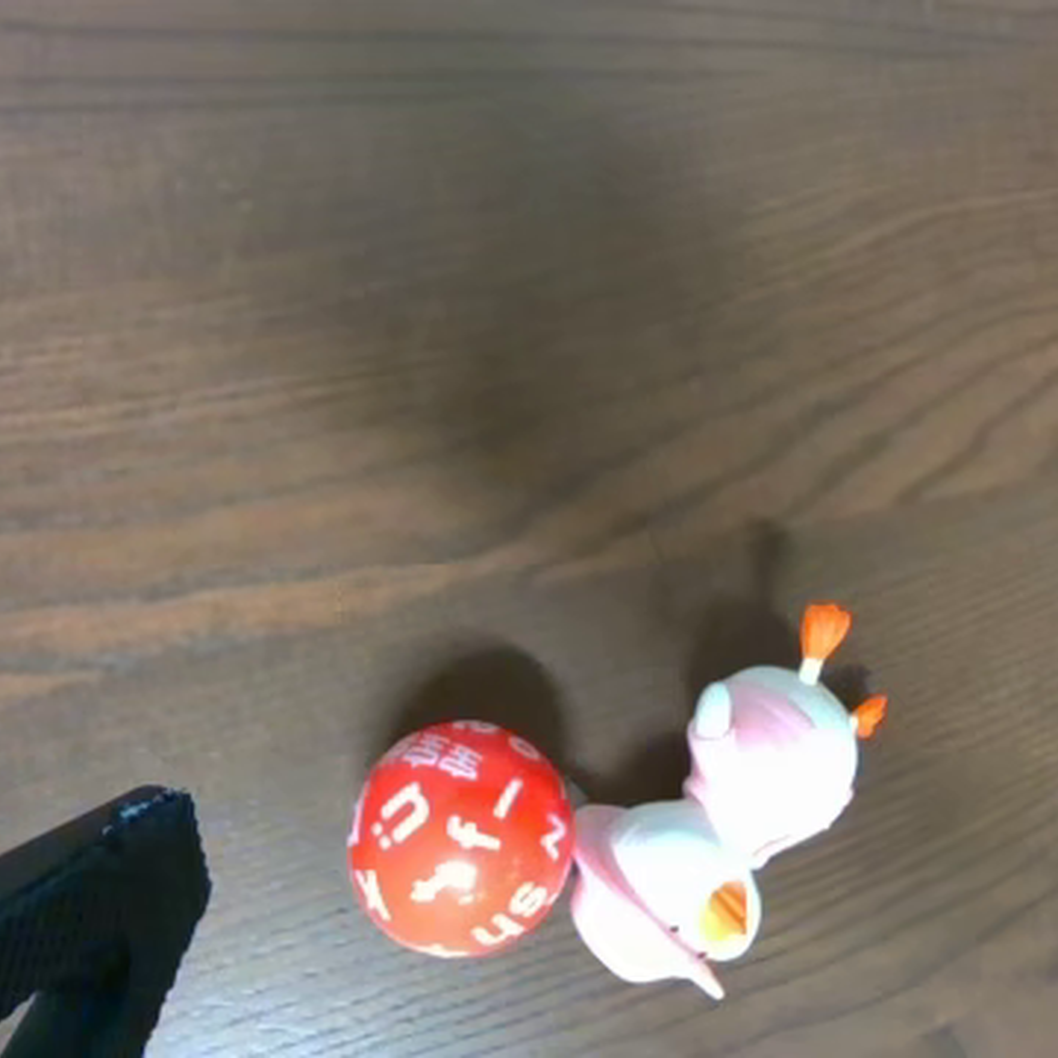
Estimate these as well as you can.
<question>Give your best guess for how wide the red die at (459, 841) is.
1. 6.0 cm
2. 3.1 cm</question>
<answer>1. 6.0 cm</answer>
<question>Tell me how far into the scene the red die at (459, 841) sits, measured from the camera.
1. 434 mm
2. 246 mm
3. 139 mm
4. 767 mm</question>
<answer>2. 246 mm</answer>
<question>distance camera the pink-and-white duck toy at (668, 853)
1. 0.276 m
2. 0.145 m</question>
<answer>1. 0.276 m</answer>
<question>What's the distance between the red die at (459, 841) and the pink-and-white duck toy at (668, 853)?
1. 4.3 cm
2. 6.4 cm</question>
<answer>2. 6.4 cm</answer>
